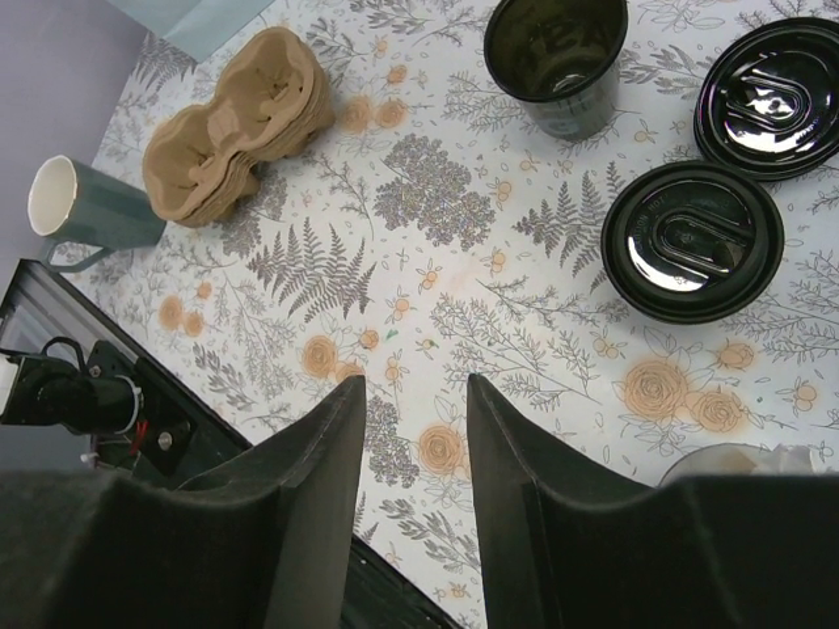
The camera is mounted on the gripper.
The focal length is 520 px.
Question: Reading the picture like a line of English text, which of the black coffee cup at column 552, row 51 or the black lid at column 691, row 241 would you reach last?
Answer: the black lid

Question: Suppose a fan blew on the black lid from the side that faces away from the centre of the picture. Which way would it get pushed, left or right?
Answer: left

